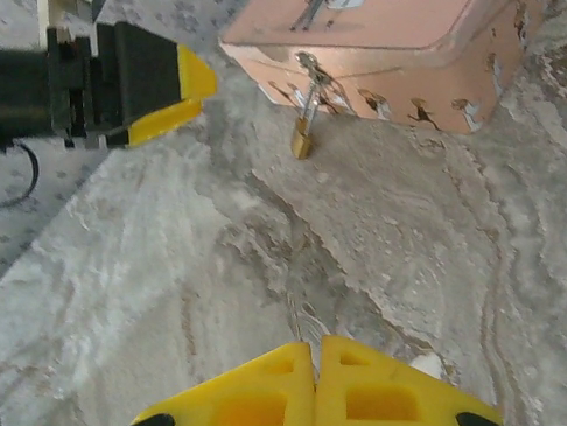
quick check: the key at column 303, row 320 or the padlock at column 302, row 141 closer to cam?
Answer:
The key
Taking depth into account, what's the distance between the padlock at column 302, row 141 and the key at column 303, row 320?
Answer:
Approximately 153 mm
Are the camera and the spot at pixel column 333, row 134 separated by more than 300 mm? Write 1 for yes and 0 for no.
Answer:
1
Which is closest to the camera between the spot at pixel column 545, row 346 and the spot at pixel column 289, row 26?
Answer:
The spot at pixel column 545, row 346
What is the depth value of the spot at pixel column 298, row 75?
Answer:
Approximately 378 mm
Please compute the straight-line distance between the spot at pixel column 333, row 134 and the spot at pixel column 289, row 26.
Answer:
Approximately 98 mm
